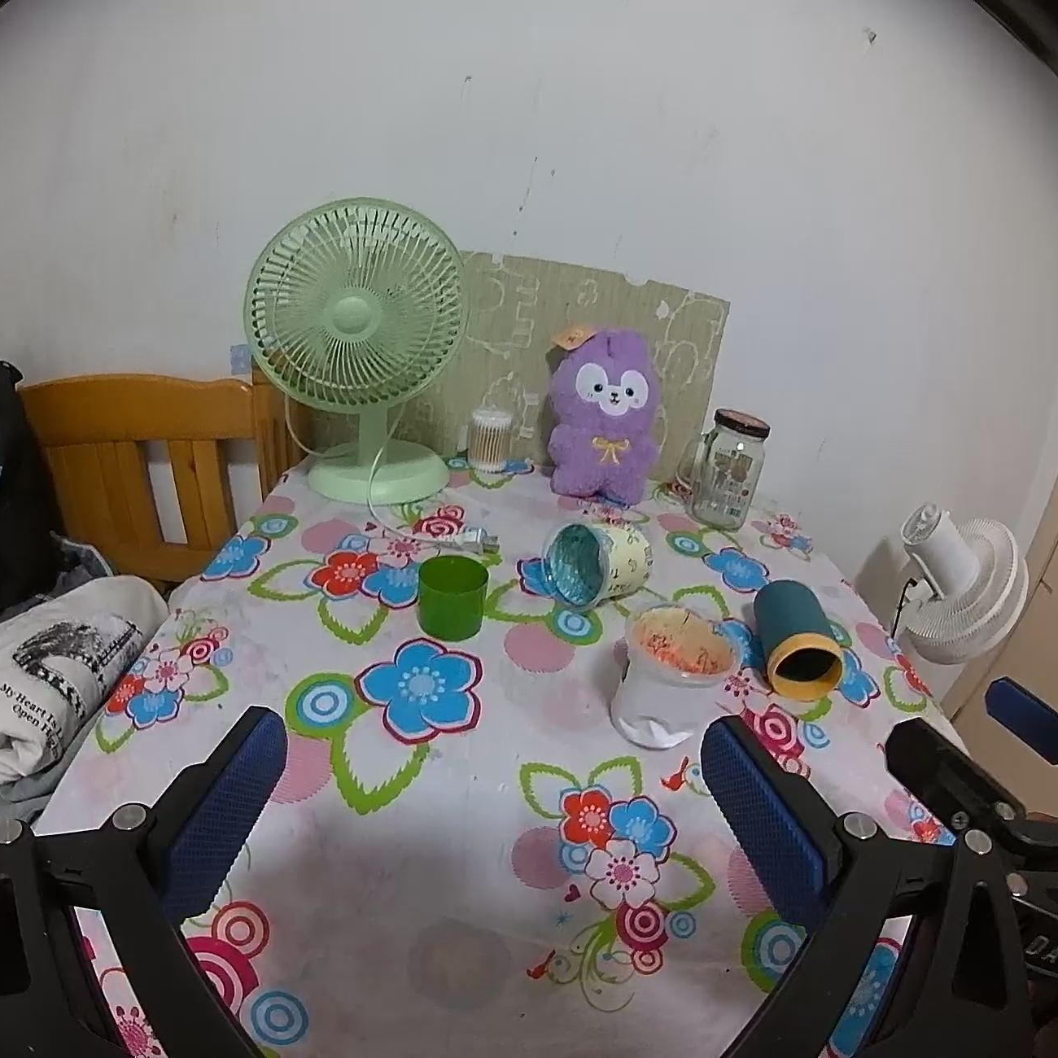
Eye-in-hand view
Operator: For a person standing where the camera is and facing the same way, which hand, left or right, is farther from the green fan?
Robot: Right
Operator: Does hugging the right side of the frame give less or more clearance from the green fan than hugging the left side?
Robot: More
Operator: Suppose the image is a map with north at the top. Is the green cup north of the green fan?
Robot: No
